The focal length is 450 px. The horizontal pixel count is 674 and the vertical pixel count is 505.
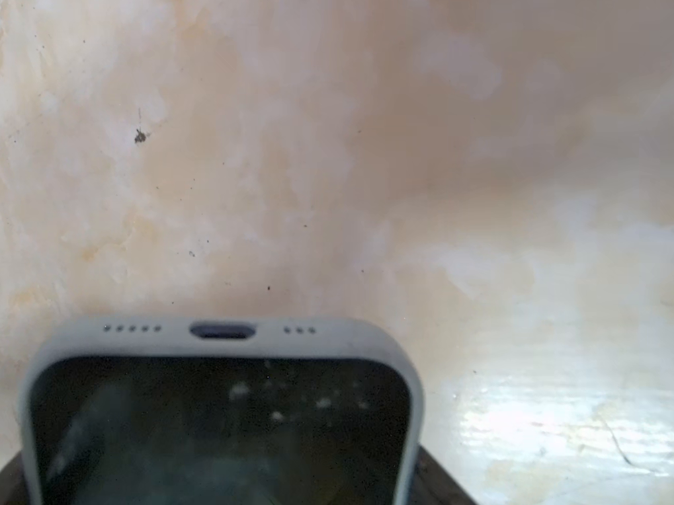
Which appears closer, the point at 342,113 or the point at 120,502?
the point at 120,502

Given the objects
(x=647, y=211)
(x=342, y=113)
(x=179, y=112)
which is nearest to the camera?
(x=647, y=211)

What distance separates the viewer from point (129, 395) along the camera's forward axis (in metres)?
0.071

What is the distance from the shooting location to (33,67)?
0.214 meters

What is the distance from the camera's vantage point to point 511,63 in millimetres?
138

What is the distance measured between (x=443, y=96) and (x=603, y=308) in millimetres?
71

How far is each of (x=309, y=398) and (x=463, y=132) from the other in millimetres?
97

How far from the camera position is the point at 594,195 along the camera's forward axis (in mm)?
141

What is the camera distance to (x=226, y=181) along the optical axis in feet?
0.607

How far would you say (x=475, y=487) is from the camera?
182 mm

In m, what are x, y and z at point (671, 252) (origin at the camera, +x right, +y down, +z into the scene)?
(0.081, -0.001, 0.140)

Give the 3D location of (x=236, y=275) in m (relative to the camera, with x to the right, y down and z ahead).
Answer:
(-0.046, 0.009, 0.197)

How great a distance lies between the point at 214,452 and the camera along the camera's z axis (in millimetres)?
80

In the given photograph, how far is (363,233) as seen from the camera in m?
0.169

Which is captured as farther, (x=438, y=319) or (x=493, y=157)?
(x=438, y=319)

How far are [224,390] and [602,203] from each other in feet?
0.376

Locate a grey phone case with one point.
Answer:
(221, 338)

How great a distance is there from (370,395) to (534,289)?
86 millimetres
